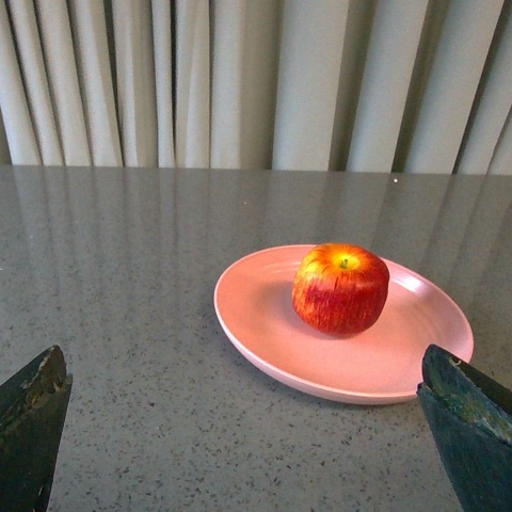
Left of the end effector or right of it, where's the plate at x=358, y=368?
Right.

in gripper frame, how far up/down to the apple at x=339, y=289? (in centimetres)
Down: 9.8 cm.

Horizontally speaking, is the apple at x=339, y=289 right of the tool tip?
Yes.

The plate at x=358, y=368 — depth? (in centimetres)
31.0 cm.

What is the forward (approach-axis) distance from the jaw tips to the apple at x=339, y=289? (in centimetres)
17.4 cm.

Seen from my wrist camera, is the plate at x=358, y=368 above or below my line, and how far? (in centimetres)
Down: 15.3 cm.

